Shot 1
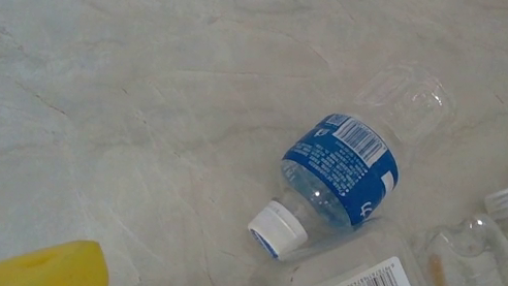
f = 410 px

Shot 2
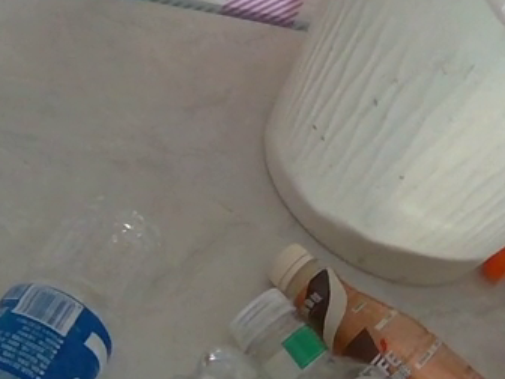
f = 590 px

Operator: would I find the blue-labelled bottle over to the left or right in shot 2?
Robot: Left.
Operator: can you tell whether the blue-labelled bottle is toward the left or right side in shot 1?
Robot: Right.
